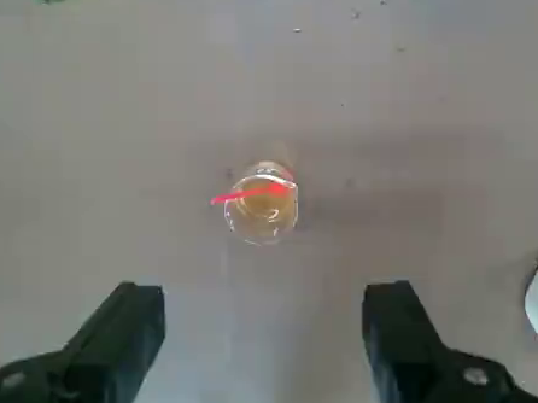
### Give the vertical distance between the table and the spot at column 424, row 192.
roughly 0 millimeters

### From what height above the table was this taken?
roughly 566 millimeters

